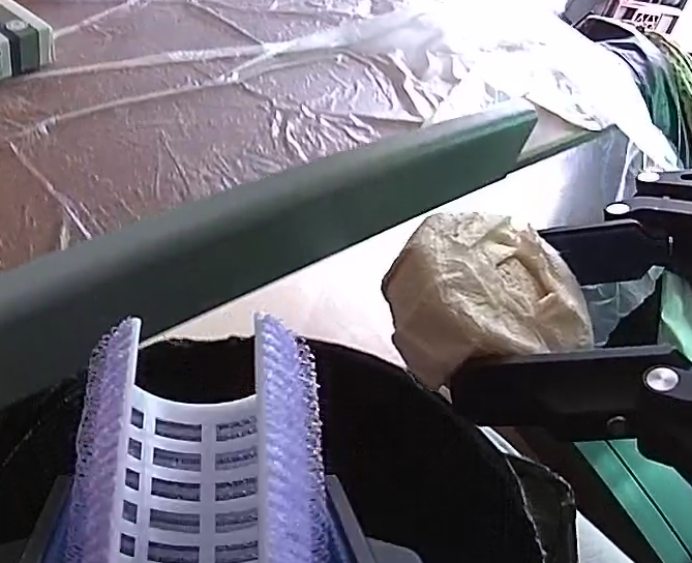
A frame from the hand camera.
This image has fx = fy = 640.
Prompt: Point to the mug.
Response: not in frame

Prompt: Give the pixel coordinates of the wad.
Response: (484, 297)

